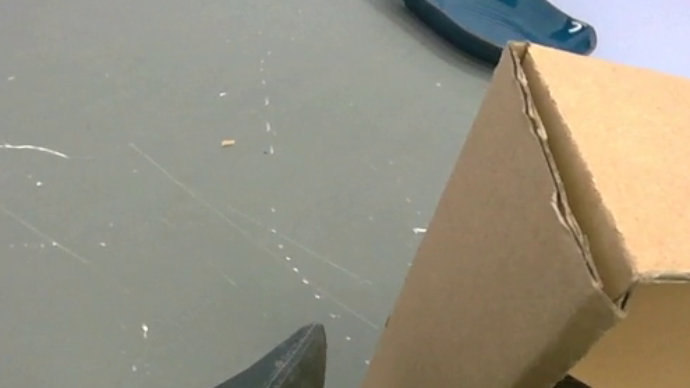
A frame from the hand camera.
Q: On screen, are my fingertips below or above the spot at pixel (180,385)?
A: Above.
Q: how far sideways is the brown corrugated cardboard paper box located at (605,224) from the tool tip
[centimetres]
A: Right 2.8 cm.
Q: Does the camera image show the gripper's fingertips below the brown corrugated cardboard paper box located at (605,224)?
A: Yes.
